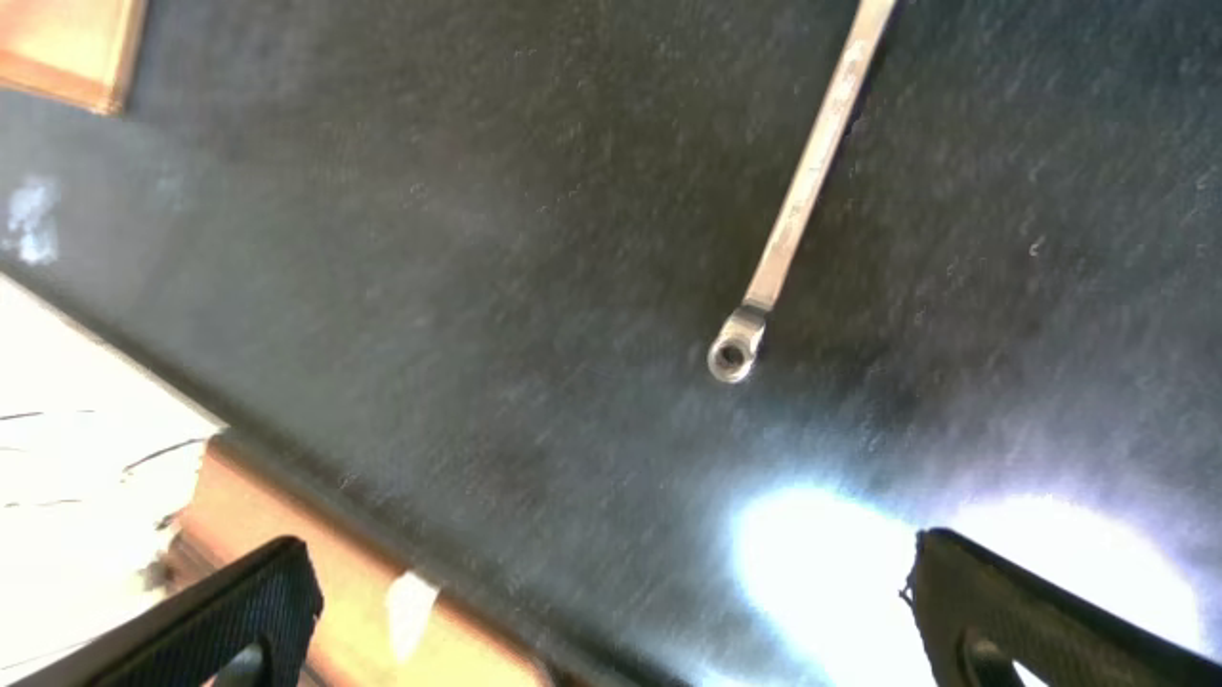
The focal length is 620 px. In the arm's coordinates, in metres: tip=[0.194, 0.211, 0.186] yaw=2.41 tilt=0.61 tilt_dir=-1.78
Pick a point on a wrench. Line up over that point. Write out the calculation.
Wrench: pixel (736, 344)
Going straight down, the gripper lands at: (766, 452)
Gap right in the picture ≈ -0.012 m
Gap up in the picture ≈ 0.046 m
Picture right, in the arm's axes = (cos(yaw), sin(yaw)) = (cos(2.41), sin(2.41)) = (-0.744, 0.668)
Picture up, in the arm's axes = (-sin(yaw), cos(yaw)) = (-0.668, -0.744)
Move = gap right × picture right + gap up × picture up = -0.012 × (-0.744, 0.668) + 0.046 × (-0.668, -0.744) = (-0.022, -0.042) m
Goal = tip + move = (0.194, 0.211) + (-0.022, -0.042) = (0.172, 0.169) m
Distance to move = √((-0.022)² + (-0.042)²) = 0.047 m
Lined up before the move (within 0.02 m)? 0.047 ≥ 0.02, so no
